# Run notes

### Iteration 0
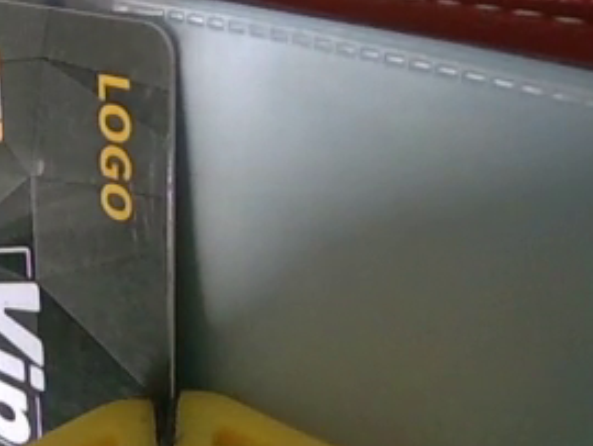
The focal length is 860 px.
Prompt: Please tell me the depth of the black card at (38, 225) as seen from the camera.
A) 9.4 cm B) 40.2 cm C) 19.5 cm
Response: A

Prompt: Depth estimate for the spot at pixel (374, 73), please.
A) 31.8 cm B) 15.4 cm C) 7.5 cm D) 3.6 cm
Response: C

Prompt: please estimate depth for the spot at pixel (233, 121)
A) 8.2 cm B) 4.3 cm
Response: A


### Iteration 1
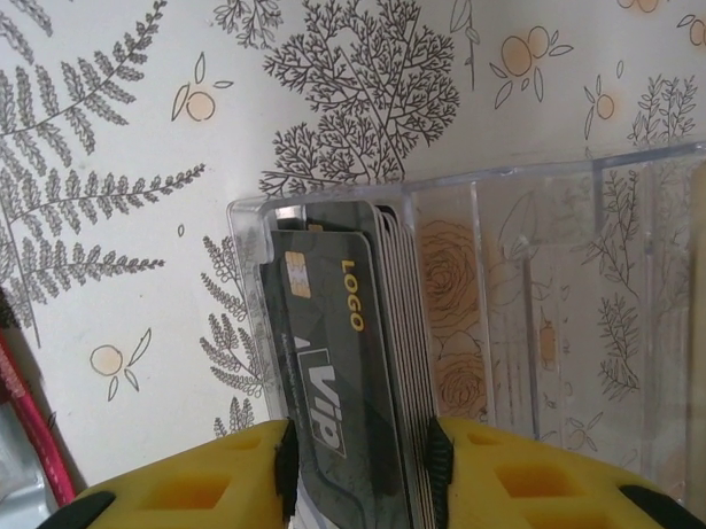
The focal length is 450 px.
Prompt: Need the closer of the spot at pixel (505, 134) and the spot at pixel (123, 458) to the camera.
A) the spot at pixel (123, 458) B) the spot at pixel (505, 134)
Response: A

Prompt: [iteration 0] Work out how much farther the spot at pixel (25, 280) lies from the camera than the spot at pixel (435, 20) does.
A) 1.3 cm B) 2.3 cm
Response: B

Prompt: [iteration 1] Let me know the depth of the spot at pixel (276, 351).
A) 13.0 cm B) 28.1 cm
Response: A


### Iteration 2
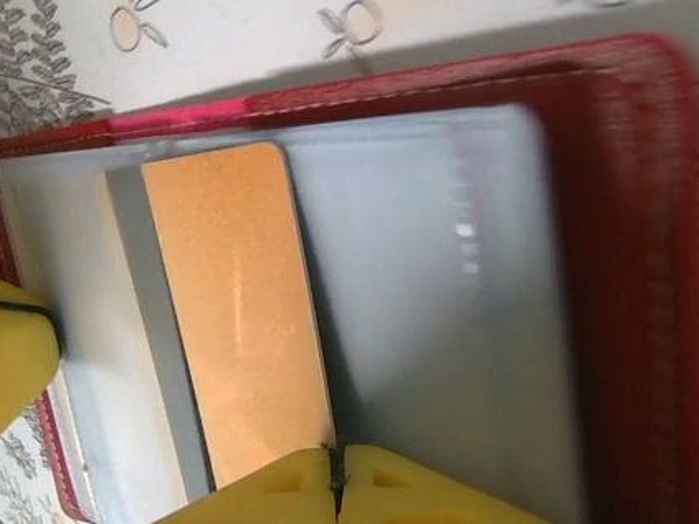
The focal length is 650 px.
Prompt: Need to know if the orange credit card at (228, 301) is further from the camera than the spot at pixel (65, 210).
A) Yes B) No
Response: B

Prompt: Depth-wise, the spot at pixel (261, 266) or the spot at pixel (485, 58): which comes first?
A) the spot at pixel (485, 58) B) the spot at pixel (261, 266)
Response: A

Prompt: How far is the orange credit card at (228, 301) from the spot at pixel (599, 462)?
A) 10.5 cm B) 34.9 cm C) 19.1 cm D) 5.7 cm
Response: D

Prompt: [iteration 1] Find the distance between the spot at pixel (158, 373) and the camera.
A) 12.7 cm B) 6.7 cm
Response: A

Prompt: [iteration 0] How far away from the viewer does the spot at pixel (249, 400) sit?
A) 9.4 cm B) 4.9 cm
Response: A

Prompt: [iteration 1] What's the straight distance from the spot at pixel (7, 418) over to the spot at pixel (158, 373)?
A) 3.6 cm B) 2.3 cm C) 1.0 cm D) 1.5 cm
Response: A

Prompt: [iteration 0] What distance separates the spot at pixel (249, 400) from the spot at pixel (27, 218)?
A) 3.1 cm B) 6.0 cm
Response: A

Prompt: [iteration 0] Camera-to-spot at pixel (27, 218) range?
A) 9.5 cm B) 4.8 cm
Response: A

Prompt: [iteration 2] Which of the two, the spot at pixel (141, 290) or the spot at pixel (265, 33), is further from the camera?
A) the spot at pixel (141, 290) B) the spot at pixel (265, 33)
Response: A

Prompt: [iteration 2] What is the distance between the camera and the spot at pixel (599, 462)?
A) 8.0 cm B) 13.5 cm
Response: A

